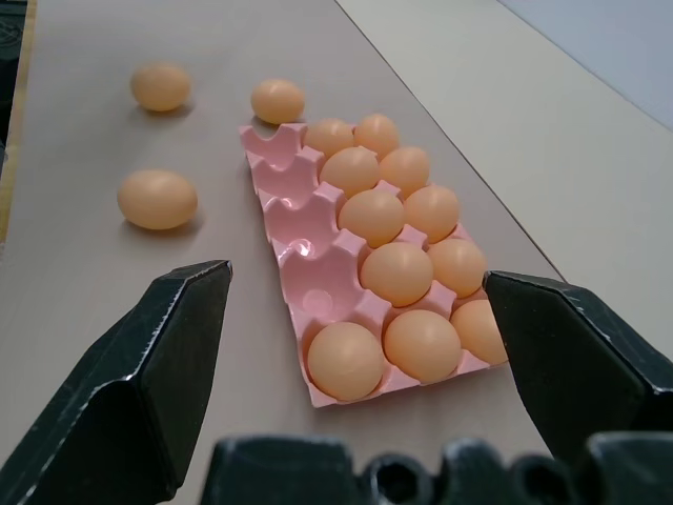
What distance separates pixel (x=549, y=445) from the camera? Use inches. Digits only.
3.1
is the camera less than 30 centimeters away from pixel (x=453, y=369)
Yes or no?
Yes.
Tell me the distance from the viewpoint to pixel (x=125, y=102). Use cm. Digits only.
35.4
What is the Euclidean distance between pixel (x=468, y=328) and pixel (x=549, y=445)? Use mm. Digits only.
152
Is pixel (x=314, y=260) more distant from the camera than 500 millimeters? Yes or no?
No.
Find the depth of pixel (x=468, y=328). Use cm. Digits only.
22.7
